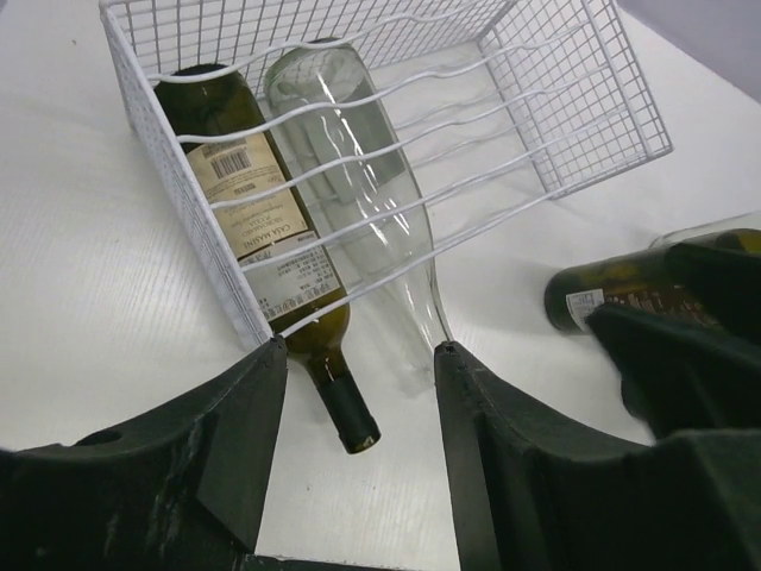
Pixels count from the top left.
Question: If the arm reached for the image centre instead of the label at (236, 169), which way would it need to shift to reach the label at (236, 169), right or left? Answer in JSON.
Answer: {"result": "left"}

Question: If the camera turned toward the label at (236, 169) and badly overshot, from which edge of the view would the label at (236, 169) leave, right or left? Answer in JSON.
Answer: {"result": "right"}

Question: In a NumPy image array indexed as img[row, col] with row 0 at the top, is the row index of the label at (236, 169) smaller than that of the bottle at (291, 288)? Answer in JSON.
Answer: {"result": "yes"}

